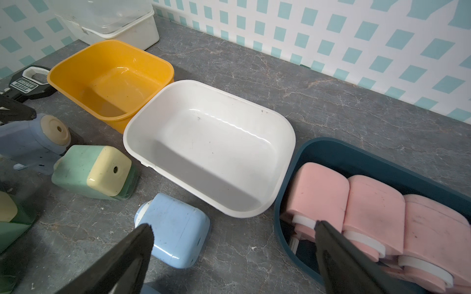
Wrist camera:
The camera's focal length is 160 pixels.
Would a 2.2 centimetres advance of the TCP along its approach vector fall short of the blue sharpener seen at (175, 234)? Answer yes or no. Yes.
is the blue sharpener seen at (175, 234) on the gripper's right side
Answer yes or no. No.
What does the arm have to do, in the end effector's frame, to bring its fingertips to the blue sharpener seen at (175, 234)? Left 5.8 centimetres / down 6.5 centimetres / forward 4.8 centimetres.
